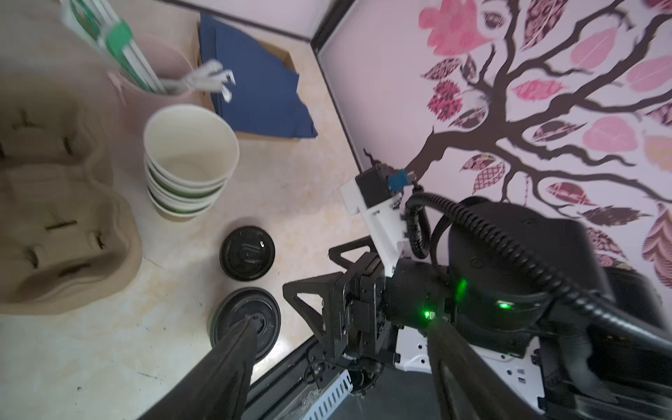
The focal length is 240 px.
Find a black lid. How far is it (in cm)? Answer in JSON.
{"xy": [248, 247], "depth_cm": 42.9}
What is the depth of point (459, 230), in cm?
15.3
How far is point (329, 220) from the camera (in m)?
0.589
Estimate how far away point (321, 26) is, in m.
0.778
